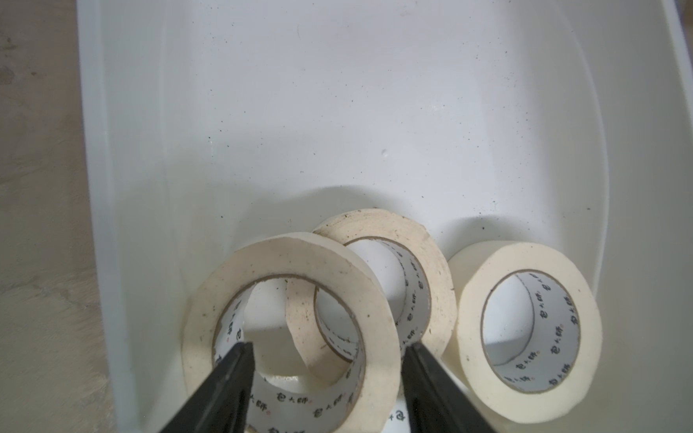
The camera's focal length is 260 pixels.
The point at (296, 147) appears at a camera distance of 20.4 cm.
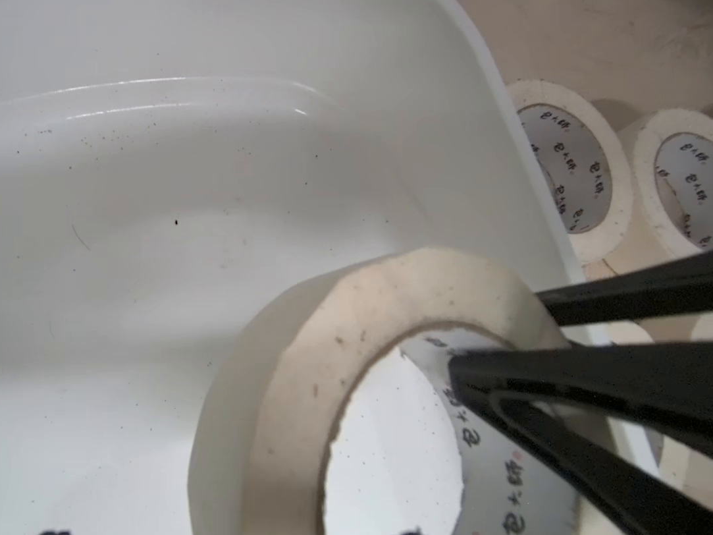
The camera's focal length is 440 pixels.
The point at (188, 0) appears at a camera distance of 19.6 cm.
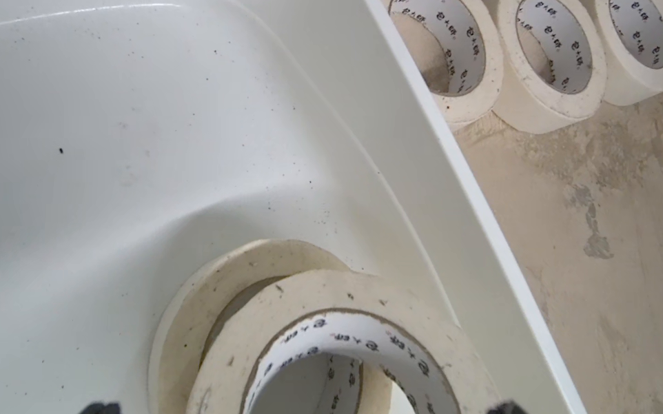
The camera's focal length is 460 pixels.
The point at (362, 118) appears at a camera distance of 24.6 cm.
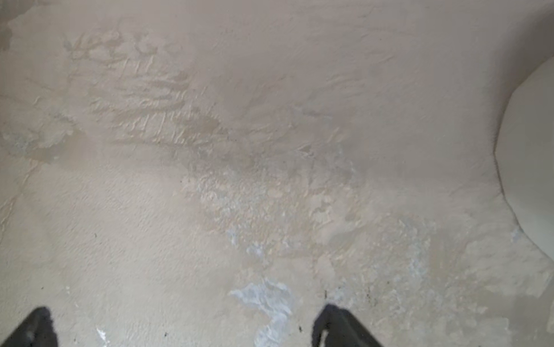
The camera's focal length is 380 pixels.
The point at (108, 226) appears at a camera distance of 20.0 cm.
